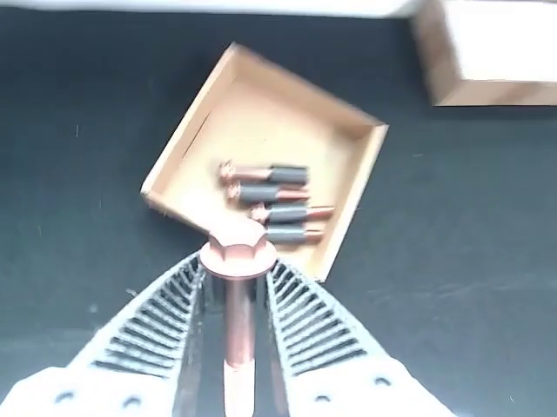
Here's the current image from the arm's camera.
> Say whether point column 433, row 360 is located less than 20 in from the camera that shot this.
Yes
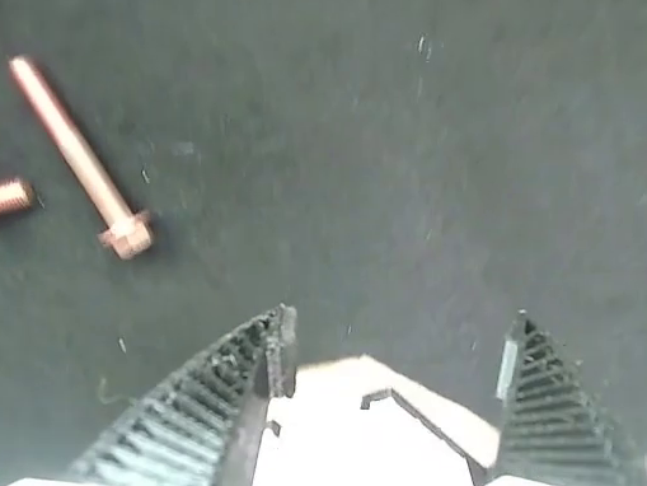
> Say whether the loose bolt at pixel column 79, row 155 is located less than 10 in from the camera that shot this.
Yes
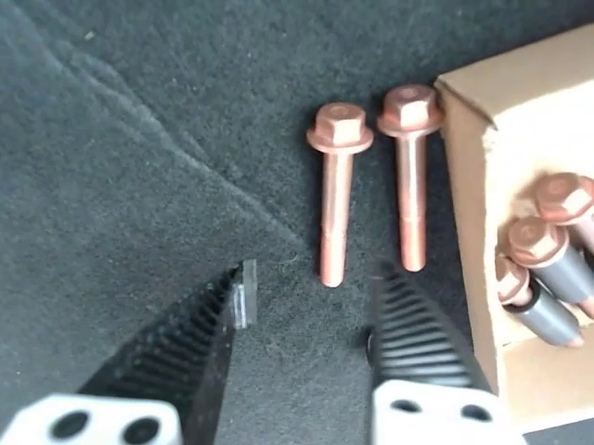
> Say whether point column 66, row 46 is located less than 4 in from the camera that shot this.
No
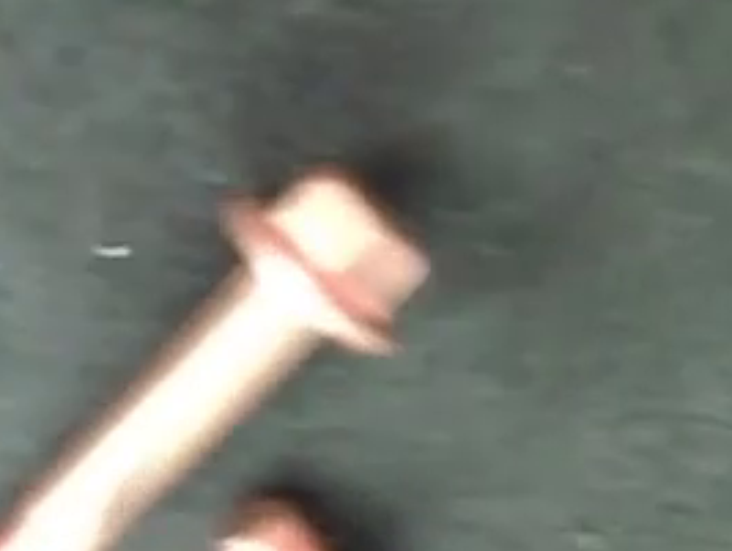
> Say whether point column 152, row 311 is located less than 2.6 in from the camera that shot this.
No
